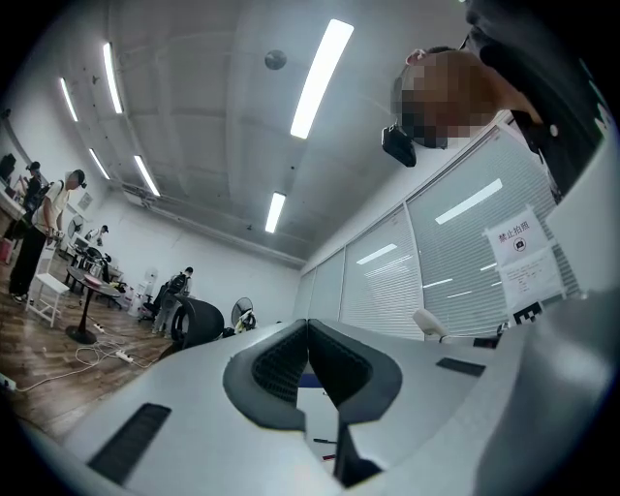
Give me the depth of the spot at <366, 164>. It's 2.148 metres away.
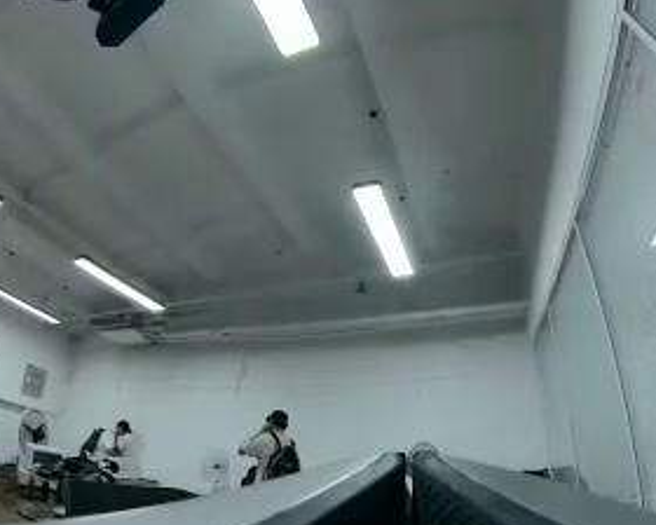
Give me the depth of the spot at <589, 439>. It's 1.546 metres away.
